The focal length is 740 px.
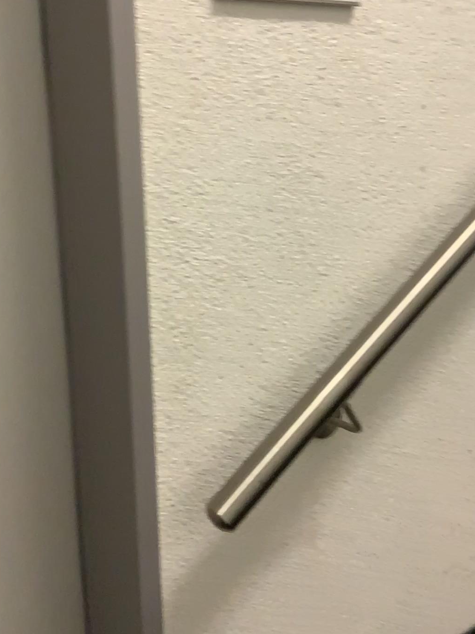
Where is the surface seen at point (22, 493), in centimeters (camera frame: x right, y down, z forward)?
(-26, 22, 93)

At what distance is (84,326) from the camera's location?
82cm

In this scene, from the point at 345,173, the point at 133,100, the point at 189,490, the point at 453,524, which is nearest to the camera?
the point at 133,100

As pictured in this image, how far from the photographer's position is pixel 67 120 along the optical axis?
2.69ft

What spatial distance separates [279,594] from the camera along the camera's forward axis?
1.06 m

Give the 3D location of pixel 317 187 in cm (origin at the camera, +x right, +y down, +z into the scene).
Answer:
(10, -16, 93)

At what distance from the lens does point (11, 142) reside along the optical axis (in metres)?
0.81

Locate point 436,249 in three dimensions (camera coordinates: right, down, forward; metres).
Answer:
(0.28, -0.09, 1.05)

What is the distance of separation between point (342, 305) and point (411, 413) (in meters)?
0.26

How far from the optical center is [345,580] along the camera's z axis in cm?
114

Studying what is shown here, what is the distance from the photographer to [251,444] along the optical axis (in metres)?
0.90

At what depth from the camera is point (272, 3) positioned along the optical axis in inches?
33.4

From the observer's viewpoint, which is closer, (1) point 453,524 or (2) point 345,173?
(2) point 345,173

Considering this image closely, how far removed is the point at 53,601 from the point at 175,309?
0.45 meters

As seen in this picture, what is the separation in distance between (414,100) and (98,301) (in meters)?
0.51

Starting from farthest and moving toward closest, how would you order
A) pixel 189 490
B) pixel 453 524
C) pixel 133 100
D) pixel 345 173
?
1. pixel 453 524
2. pixel 345 173
3. pixel 189 490
4. pixel 133 100

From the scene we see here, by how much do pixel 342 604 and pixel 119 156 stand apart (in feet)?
2.52

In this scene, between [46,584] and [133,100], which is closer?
[133,100]

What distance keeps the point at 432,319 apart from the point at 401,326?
14cm

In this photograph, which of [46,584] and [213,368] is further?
[46,584]

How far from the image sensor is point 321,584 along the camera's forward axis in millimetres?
1114

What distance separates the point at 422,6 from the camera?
0.98m

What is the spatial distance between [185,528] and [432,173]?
1.92ft
